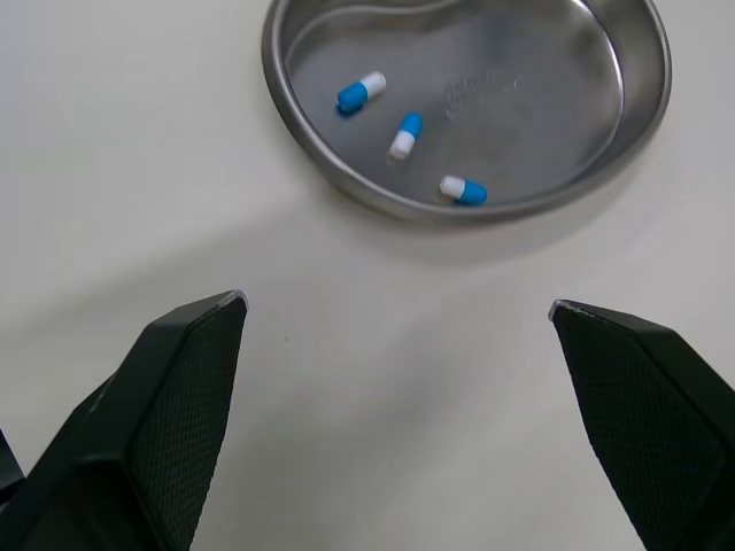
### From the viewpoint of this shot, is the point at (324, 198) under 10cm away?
nope

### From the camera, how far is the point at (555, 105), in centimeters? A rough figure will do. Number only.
20

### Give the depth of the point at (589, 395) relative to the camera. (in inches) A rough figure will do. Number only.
3

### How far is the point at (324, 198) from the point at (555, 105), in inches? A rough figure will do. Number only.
5

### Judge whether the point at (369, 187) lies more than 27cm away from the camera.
nope

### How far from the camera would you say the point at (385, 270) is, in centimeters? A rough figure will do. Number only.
16

